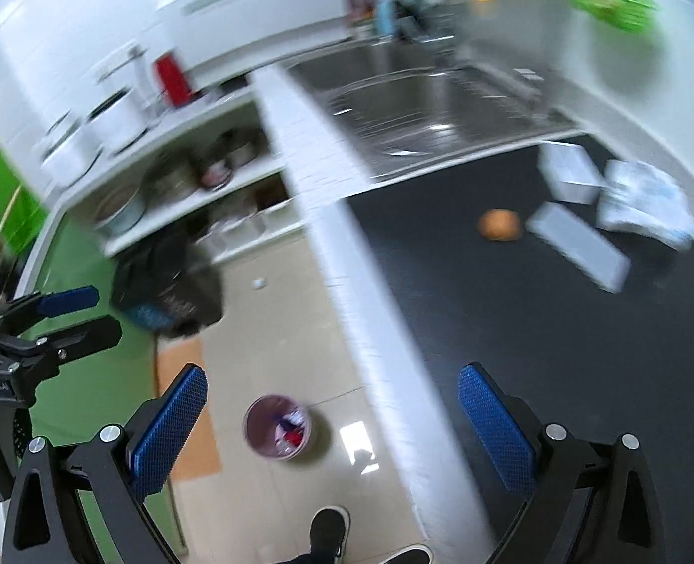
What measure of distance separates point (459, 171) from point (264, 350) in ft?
3.432

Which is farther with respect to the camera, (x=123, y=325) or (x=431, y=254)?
(x=123, y=325)

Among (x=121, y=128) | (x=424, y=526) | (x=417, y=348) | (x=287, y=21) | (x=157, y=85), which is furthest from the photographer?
(x=157, y=85)

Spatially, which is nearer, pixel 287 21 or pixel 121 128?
pixel 287 21

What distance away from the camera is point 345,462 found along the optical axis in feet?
2.924

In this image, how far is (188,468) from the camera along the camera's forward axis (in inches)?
36.73

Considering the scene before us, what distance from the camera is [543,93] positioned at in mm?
356

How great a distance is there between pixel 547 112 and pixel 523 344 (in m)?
0.425

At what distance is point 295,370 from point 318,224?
35.20 inches

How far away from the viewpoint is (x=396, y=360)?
0.750 feet

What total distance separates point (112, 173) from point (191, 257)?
1.566ft

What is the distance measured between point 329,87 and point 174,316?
1.086 m

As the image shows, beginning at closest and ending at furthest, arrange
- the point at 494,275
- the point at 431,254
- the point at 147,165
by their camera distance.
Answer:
the point at 494,275
the point at 431,254
the point at 147,165

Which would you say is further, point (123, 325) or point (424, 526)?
point (123, 325)

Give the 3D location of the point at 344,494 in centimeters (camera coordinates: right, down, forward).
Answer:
(0.1, 69.1, 82.6)

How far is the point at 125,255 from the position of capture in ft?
3.749

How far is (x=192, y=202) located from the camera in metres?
1.133

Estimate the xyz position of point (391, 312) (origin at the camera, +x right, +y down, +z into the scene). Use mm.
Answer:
(37, 25, 251)

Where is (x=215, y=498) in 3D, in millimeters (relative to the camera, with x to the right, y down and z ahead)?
(-482, 813, 857)

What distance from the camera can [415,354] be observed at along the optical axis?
0.228 m

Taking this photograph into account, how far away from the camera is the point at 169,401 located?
0.079m

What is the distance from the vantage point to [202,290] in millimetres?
1143

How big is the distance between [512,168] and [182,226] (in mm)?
1244
